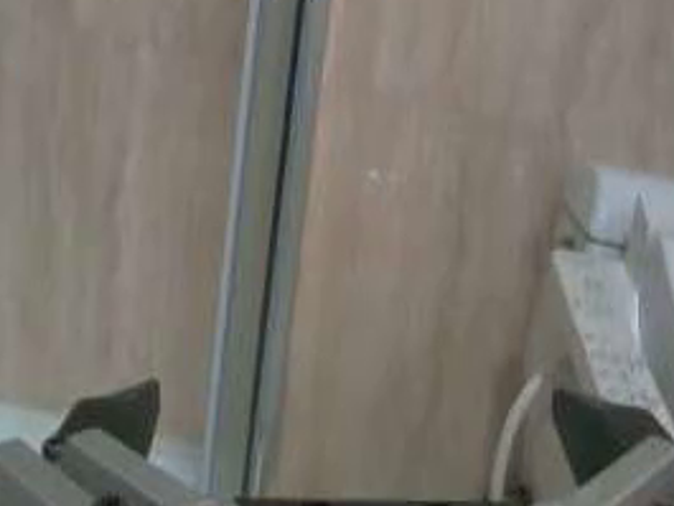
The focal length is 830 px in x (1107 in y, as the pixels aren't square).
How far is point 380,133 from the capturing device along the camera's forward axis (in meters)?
1.213

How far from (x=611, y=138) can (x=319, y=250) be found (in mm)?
449

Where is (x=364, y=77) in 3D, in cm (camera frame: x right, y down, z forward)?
(4.2, -19.4, 119.6)

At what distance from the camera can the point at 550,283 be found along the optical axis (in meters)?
1.037

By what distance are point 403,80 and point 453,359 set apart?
1.091 feet

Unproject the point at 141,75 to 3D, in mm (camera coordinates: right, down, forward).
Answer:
(-281, -195, 1181)

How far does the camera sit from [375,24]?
1179 mm

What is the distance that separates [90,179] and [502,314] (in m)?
0.633

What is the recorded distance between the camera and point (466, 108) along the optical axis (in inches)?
47.54

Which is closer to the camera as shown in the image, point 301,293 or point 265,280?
point 265,280

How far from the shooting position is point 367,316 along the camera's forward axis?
4.177 ft

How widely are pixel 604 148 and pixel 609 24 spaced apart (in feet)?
0.451

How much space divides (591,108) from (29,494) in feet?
3.812

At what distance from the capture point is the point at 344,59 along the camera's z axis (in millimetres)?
1187

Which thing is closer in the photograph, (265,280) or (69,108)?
(265,280)

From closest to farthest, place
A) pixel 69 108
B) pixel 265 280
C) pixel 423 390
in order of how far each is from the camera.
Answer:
1. pixel 265 280
2. pixel 69 108
3. pixel 423 390

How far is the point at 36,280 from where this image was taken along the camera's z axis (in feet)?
4.075

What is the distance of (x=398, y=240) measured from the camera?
1.248 m

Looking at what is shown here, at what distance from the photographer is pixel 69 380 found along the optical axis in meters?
1.273

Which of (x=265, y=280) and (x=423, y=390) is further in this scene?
(x=423, y=390)

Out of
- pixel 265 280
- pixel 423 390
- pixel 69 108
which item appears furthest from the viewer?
pixel 423 390

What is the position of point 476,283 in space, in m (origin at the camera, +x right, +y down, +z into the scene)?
(0.212, 0.030, 1.265)

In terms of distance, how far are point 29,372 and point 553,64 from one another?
2.808ft
